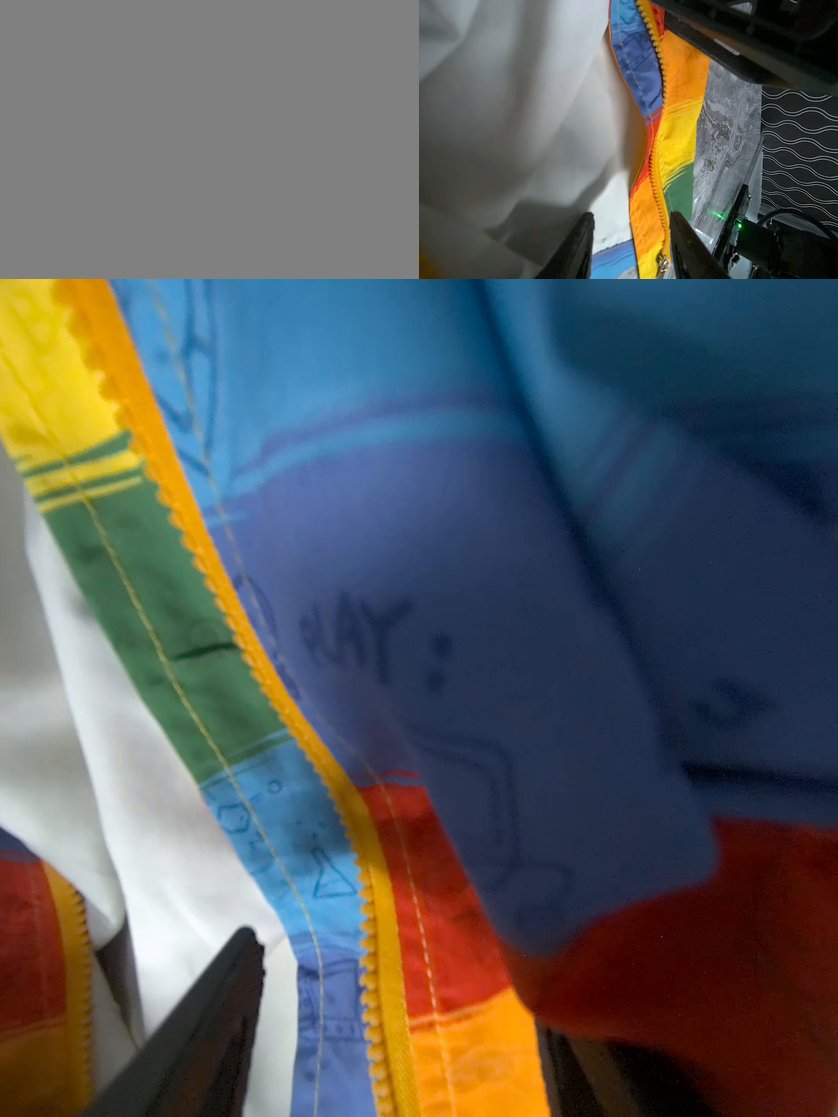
How far are the fingers' ends from the orange zipper at <657, 56>? Around 9.6 cm
teleop check: sideways distance from claw to the slider at <662, 267>? Right: 2.8 cm
Say the depth of the slider at <662, 267>. Around 16.7 cm
